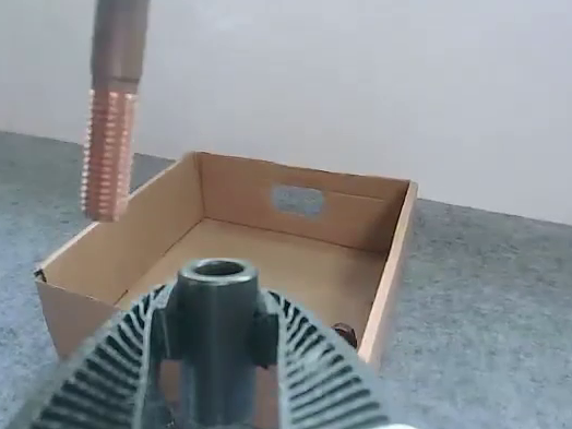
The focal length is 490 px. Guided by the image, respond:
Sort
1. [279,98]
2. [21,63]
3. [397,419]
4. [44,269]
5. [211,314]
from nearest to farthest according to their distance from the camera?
[397,419], [211,314], [44,269], [279,98], [21,63]

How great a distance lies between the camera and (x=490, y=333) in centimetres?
31.7

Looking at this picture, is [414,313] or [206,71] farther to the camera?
[206,71]

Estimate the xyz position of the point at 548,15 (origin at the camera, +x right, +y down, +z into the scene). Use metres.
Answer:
(0.210, -0.159, 0.395)

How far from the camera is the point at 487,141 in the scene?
1.489 feet

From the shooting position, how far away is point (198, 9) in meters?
0.507

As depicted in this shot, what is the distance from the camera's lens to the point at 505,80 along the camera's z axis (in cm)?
42.6

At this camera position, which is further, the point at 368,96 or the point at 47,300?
the point at 368,96

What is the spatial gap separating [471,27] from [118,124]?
1.309 feet

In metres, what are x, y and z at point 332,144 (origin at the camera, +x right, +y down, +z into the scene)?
(0.049, -0.073, 0.514)

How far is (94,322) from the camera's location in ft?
0.908

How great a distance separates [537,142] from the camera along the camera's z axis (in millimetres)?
439

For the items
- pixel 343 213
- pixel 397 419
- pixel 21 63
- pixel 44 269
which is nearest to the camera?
pixel 397 419

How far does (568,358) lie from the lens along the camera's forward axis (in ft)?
0.971

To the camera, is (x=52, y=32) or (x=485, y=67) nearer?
(x=485, y=67)

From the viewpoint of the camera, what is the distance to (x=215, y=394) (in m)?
0.117

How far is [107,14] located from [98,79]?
0.012 m

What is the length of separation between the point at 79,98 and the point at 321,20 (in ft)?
1.147

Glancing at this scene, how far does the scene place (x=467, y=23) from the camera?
41.8 centimetres

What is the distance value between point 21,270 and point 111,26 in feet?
1.243

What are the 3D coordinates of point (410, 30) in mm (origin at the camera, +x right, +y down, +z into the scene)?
(111, -164, 437)

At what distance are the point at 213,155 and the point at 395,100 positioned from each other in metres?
0.182

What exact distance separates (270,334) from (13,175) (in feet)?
1.875
